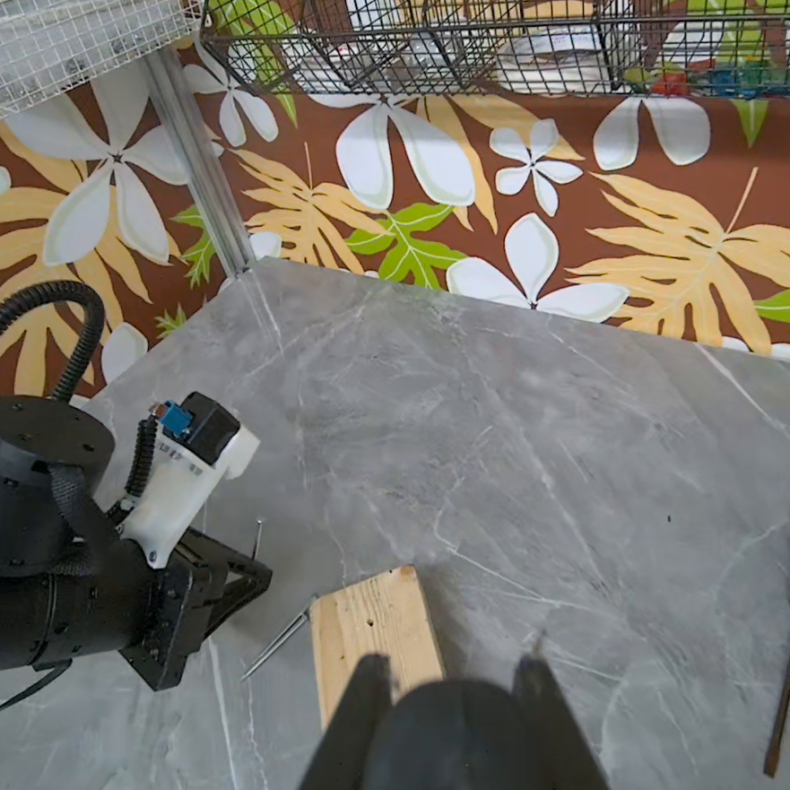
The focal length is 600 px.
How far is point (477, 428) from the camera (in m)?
0.578
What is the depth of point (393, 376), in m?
0.655
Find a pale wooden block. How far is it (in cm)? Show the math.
Pixel: (373, 618)
Endpoints: (316, 664), (429, 620)
Size in the image = √((429 − 316)² + (664 − 620)²) = 121 px
Real size ≈ 7.8 cm
Distance = focal length × real size / size in the image = 600 × 7.8 / 121 = 38.7 cm
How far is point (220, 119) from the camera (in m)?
0.795
